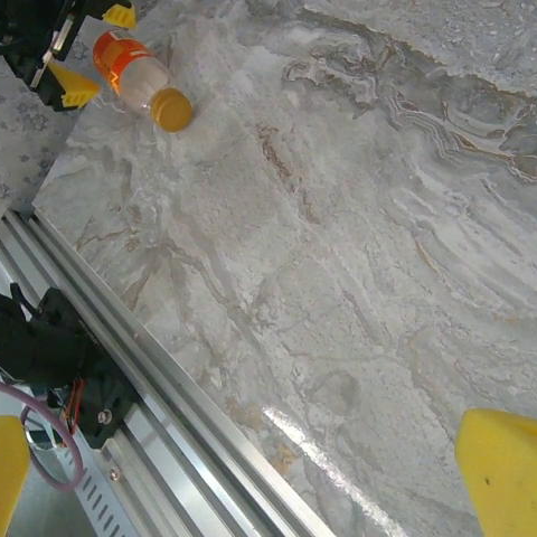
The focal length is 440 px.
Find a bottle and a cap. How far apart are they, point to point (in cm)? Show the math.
Bottle: at (140, 78), depth: about 44.8 cm
Cap: at (172, 112), depth: about 43.1 cm
Offset across the image: about 5.5 cm
Depth offset = 44.8 - 43.1 = 1.7 cm
Total distance = sqrt(offset across the image^2 + depth offset^2) = sqrt(5.5^2 + 1.7^2) = 5.8 cm
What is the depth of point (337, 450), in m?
0.287
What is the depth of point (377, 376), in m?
0.284
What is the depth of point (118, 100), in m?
0.550
